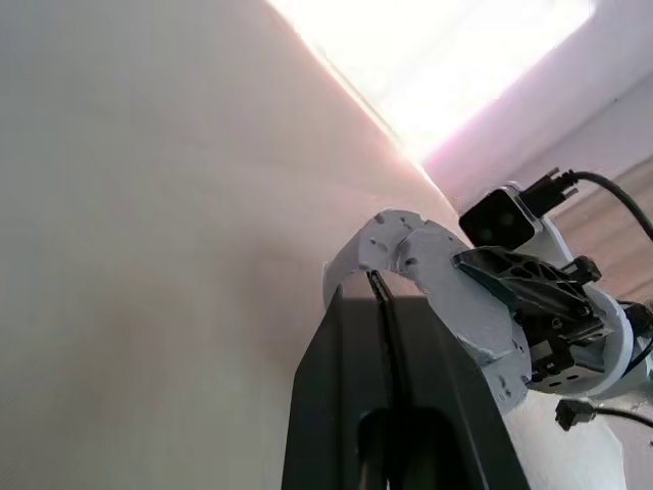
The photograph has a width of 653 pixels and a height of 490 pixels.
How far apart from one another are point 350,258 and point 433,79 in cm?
87.9

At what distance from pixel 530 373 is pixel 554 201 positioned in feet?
0.424

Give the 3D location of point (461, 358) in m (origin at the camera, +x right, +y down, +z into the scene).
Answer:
(0.022, 0.019, 0.066)

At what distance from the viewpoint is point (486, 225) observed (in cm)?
26.8

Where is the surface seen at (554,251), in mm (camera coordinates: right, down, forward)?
(141, 3, 249)

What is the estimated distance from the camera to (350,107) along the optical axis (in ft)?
2.475

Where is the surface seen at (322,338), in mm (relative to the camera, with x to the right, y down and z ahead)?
(-1, 16, 70)

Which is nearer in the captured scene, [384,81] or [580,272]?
[580,272]

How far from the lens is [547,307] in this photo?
182 mm

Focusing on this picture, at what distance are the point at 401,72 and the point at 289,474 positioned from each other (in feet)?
3.072

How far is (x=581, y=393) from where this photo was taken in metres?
0.226

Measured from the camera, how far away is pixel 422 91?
36.66 inches

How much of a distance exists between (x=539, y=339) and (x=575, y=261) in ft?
0.206

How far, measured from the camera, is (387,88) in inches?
35.06

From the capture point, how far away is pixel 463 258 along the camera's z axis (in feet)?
0.573

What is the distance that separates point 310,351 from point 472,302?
0.118 meters

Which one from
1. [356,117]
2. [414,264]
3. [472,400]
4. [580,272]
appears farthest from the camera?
[356,117]

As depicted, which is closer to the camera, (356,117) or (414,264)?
(414,264)

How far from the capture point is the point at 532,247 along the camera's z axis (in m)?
0.256

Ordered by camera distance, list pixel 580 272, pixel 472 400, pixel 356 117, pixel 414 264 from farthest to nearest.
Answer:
pixel 356 117 > pixel 580 272 > pixel 414 264 > pixel 472 400

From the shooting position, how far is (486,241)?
268mm

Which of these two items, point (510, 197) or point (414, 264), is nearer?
point (414, 264)

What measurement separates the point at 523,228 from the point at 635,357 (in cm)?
9.7
